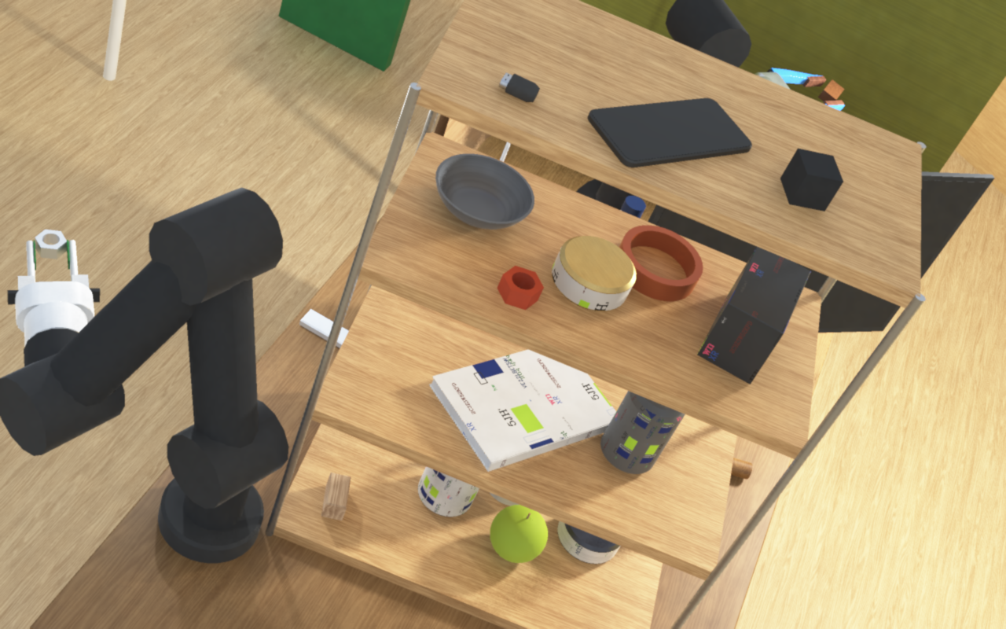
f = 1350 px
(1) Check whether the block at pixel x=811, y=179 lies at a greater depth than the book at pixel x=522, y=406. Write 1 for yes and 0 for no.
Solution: 0
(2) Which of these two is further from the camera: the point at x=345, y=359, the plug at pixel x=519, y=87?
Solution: The point at x=345, y=359.
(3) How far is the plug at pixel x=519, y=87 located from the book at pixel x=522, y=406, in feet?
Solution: Best guess: 1.6 ft.
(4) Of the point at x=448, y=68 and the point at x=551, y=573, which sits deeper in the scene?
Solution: The point at x=551, y=573 is the farther one.
